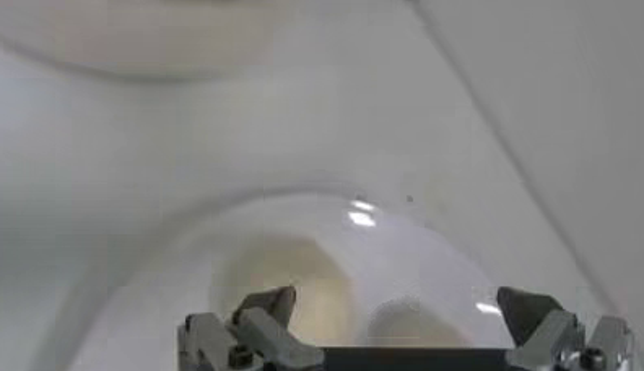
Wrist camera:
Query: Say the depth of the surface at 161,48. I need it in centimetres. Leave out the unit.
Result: 36.6
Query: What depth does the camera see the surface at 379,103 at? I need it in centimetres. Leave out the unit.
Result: 42.7
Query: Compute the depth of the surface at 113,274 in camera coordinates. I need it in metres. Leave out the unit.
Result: 0.303
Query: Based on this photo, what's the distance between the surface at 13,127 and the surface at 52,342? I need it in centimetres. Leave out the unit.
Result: 12.7
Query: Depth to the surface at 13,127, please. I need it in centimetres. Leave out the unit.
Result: 32.3
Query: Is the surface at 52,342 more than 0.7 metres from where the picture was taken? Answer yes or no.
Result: no
